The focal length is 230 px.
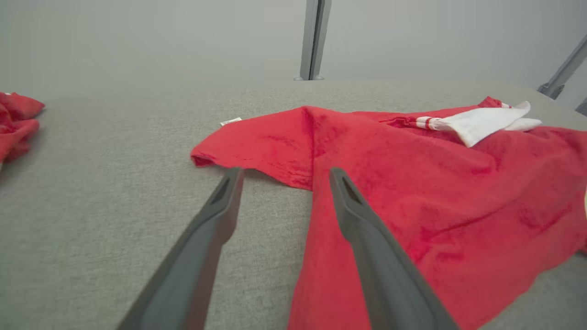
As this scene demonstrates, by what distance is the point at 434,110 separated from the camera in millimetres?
326

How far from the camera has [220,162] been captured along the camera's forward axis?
202mm

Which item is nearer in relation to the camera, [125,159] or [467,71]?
[125,159]

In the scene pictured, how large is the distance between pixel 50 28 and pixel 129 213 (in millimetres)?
624

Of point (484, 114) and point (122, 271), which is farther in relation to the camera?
point (484, 114)

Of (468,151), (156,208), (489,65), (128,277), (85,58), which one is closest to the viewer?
(128,277)

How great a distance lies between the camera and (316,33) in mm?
625

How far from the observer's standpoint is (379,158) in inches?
7.73

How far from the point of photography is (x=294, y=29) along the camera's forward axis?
59.4cm

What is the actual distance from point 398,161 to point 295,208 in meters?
0.100

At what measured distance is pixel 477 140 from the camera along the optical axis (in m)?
0.230

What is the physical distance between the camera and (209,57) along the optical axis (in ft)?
1.967

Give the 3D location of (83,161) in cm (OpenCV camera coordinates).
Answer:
(-21.2, 0.2, 21.9)

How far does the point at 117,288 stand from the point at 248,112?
8.68 inches

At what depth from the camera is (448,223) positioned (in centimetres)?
17.2

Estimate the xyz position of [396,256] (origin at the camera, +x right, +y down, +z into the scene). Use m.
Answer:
(0.030, 0.028, 0.063)

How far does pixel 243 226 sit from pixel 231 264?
0.029 metres

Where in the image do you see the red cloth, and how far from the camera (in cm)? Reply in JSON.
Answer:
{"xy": [412, 183], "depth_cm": 19.4}
